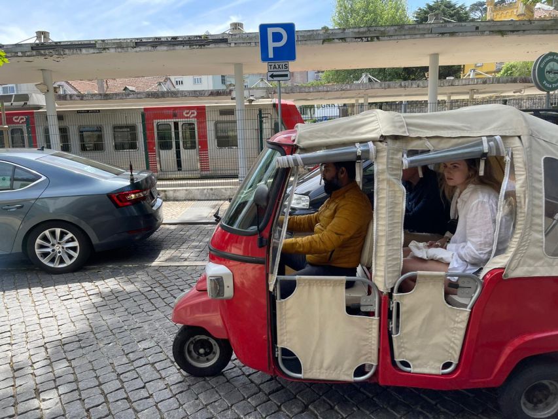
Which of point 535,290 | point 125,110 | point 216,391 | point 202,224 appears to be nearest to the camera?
point 535,290

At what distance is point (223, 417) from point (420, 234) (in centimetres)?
223

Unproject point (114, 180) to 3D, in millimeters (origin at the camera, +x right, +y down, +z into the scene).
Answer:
(-2411, -427, 6520)

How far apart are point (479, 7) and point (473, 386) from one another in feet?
288

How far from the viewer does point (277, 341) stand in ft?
9.59

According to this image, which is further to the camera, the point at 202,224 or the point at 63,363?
the point at 202,224

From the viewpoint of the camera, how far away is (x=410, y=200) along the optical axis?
4.33 meters

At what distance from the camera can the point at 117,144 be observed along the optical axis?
15.9 meters

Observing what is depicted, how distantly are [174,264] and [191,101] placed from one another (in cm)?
1607

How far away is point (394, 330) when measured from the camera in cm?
274

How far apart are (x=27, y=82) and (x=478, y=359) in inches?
774

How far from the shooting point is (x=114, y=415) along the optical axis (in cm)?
312

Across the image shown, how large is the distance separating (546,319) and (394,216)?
1.09 metres

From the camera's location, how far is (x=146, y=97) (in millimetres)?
22266

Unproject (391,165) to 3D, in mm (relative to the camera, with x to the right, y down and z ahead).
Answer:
(656, -258, 2590)

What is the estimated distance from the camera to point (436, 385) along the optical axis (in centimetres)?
276

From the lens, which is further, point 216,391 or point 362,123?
point 216,391

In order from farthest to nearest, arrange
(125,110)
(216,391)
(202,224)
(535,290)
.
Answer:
(125,110) > (202,224) > (216,391) > (535,290)

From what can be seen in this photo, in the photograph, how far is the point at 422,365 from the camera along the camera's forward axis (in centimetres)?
275

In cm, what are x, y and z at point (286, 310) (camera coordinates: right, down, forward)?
(5, 65, 286)

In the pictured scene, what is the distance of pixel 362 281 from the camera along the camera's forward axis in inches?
106

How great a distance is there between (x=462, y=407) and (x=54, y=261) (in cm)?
541
